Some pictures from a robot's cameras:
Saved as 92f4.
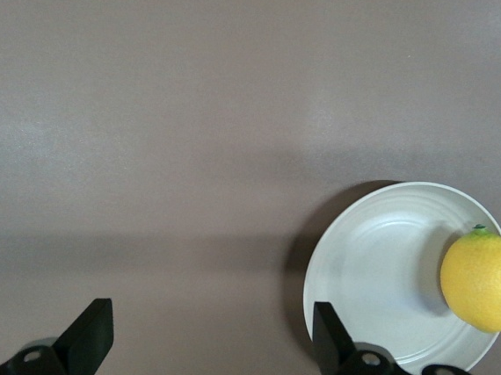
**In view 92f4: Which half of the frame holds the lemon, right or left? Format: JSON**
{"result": "right"}

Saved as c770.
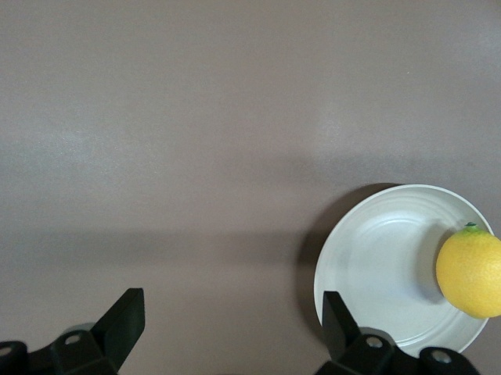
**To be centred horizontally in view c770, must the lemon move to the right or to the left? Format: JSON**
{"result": "left"}

